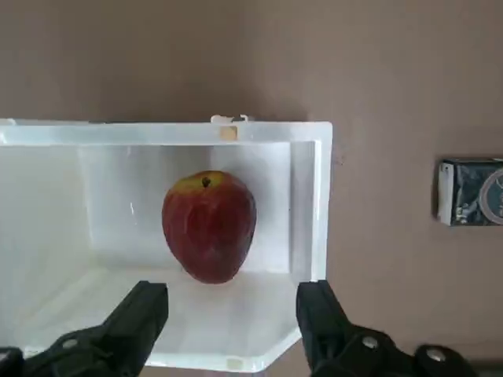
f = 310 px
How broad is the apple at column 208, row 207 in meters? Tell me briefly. 0.069 metres wide.
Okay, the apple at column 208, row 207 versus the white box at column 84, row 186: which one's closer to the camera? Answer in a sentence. The closer one is the apple.
